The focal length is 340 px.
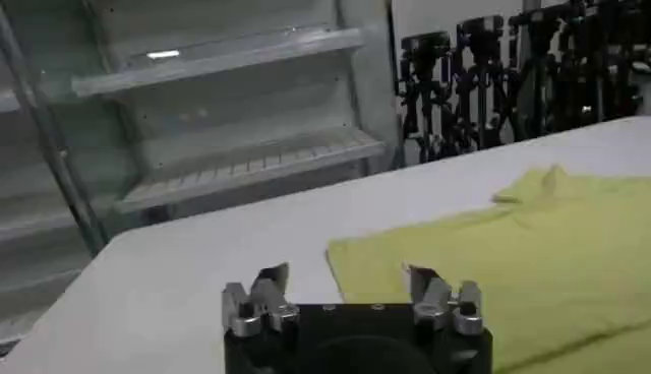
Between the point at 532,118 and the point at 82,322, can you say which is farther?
the point at 532,118

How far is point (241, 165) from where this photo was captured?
47.56 inches

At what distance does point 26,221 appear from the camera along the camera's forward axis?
3.289ft

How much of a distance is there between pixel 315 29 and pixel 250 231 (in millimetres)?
1080

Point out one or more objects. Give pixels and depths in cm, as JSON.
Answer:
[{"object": "T-shirt", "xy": [509, 254], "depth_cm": 39.0}]

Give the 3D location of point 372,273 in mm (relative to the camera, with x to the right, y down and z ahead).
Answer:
(55, 98, 400)

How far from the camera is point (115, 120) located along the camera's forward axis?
124.6 centimetres

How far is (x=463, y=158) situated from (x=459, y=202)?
214 mm

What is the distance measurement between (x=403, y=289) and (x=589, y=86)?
5.016ft

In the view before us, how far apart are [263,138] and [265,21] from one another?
460 mm

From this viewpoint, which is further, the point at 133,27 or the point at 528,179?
the point at 133,27

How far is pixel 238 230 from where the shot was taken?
578 millimetres

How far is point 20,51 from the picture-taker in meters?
0.814

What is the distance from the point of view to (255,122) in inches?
55.43

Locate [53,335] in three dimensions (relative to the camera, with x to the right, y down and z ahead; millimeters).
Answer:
(-325, 172, 397)

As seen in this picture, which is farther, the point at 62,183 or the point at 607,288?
the point at 62,183

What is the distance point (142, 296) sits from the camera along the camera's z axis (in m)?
0.441

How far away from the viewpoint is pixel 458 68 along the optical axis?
127.1 cm
